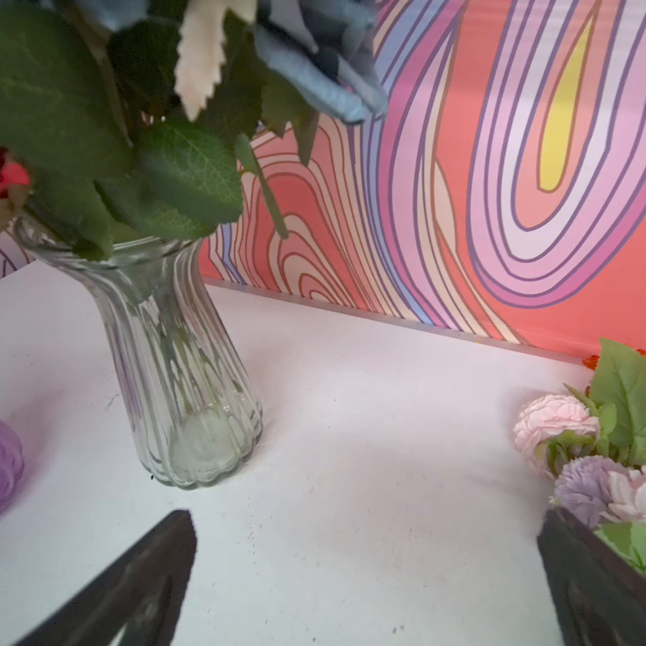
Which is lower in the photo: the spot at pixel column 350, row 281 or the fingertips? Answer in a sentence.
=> The fingertips are lower in the photo.
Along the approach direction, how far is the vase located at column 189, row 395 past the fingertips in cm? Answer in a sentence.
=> The remaining forward travel before the fingers are even with the vase located at column 189, row 395 is 14.8 centimeters.
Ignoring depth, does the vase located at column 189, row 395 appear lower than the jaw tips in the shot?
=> No.
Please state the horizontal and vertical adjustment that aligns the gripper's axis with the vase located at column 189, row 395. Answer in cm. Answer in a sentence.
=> To line the gripper up with the vase located at column 189, row 395 in its own frame, it should move 13.3 centimeters left and 7.3 centimeters down.
